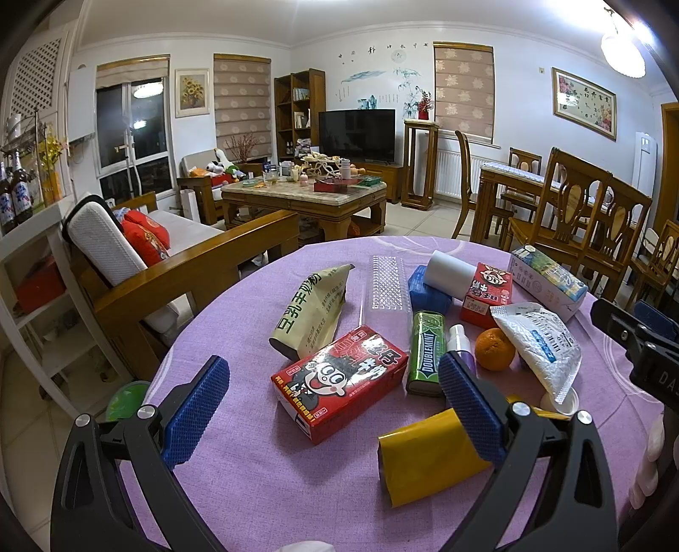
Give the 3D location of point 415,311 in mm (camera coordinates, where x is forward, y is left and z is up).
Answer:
(269, -88, -28)

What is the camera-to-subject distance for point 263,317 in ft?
0.86

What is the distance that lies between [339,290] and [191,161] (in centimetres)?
371.0

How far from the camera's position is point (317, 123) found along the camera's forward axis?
3551mm

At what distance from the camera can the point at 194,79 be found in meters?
2.43

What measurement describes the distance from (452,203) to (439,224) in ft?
2.99

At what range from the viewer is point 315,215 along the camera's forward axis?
5.996 ft

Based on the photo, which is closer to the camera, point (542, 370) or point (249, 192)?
point (542, 370)

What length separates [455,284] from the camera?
25.3cm

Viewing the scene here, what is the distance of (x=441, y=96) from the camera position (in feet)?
8.53

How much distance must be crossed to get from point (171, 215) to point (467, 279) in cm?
247.4

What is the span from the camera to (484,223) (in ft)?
5.61

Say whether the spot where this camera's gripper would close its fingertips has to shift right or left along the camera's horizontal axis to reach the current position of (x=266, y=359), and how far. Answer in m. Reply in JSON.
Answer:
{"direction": "left", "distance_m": 0.056}

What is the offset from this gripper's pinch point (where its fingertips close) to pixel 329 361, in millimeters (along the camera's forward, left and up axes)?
(47, 2, -19)

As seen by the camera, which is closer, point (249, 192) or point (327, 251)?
point (327, 251)

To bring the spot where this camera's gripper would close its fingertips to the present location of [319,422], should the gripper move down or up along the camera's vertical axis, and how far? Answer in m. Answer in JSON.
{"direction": "down", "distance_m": 0.046}

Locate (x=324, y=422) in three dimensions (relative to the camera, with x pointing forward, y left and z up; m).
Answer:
(0.141, 0.005, -0.082)

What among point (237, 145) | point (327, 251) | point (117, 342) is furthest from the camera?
point (237, 145)

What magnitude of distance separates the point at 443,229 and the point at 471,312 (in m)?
2.57

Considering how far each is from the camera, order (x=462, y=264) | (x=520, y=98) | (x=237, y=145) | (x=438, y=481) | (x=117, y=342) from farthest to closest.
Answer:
(x=237, y=145) > (x=520, y=98) > (x=117, y=342) > (x=462, y=264) > (x=438, y=481)

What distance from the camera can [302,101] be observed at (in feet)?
11.25

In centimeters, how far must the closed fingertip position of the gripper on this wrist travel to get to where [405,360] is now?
7.5

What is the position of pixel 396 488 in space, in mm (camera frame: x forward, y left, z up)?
(104, -33, -108)

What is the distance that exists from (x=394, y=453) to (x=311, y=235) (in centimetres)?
200.9

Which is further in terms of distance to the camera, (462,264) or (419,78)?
(419,78)

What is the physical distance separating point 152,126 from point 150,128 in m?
0.04

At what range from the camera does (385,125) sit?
2927 millimetres
